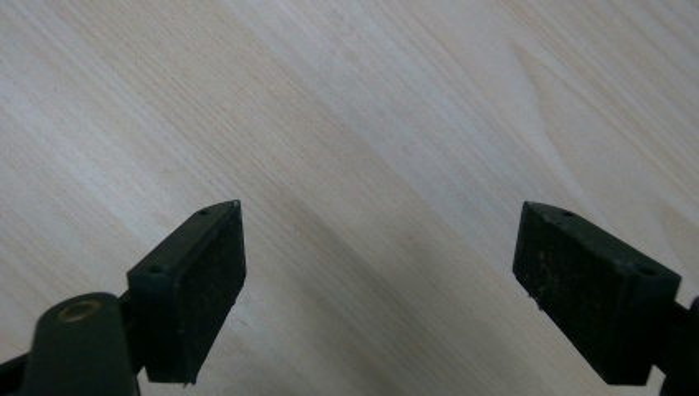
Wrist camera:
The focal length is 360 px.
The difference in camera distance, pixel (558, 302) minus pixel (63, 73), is -2 inches.
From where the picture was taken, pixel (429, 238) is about 5 inches away.
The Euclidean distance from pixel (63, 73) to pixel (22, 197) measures 2 inches.
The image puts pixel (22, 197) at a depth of 5 inches.
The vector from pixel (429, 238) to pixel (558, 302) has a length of 2 inches.
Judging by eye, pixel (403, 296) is 5 inches from the camera.
